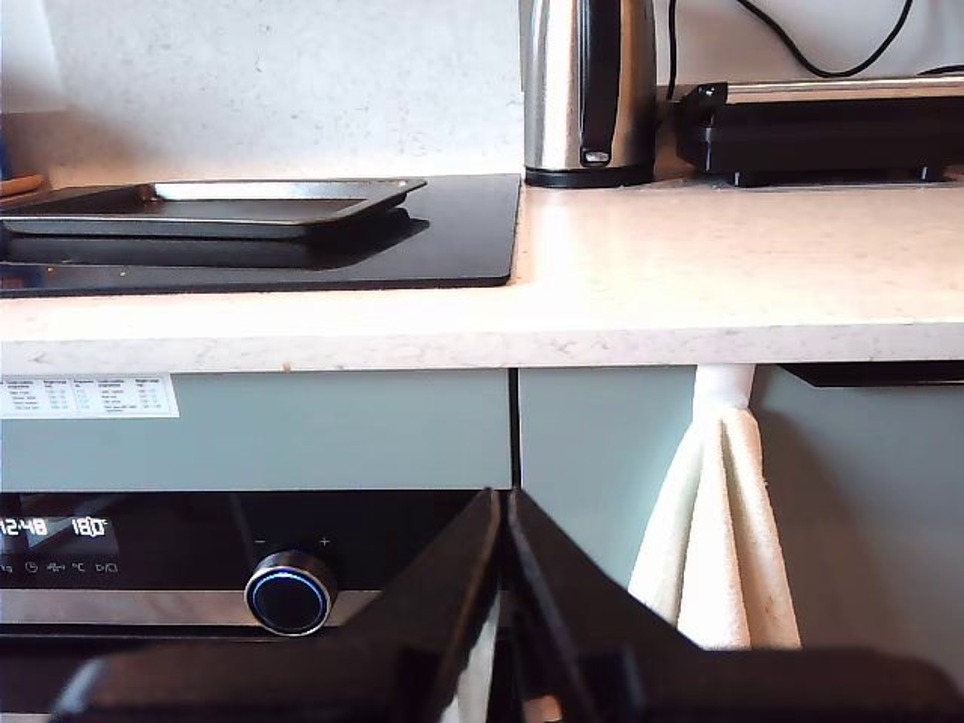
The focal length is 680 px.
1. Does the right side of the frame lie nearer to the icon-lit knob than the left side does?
No
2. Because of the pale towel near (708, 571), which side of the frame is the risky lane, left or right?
Right
